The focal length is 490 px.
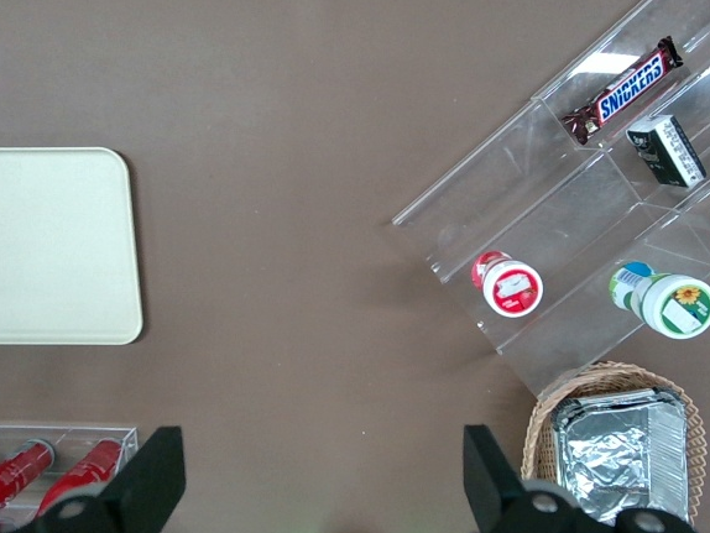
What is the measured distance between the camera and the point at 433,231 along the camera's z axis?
613mm

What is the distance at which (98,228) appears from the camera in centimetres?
62.8

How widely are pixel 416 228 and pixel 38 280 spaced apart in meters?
0.495

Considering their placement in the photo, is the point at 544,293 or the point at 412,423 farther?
the point at 412,423

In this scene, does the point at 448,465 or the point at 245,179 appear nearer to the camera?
the point at 245,179

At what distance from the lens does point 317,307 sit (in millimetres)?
642

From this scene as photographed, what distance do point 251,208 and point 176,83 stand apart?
0.562 feet

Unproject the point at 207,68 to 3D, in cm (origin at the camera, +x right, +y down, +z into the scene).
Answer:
(-17.6, -23.6, 58.4)

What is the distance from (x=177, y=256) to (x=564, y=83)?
51.5 centimetres

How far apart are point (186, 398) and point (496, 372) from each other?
1.386 ft

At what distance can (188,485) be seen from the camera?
70.7cm

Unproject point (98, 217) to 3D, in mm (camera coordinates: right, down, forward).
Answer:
(-325, -63, 626)

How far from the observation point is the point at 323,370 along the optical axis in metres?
0.661

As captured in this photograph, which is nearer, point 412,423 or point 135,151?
point 135,151

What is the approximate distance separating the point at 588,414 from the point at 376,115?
430mm

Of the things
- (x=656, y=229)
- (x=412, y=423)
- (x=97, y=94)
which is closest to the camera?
(x=656, y=229)

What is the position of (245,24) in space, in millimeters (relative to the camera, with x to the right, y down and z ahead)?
(-127, -282, 571)

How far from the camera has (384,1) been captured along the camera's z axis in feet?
1.835

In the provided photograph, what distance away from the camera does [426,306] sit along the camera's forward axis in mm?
635

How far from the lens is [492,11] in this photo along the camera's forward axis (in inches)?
21.93

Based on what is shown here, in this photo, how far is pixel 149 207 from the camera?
2.043 ft

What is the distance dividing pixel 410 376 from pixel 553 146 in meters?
0.341

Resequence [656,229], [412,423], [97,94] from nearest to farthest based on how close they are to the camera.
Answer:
[656,229] → [97,94] → [412,423]
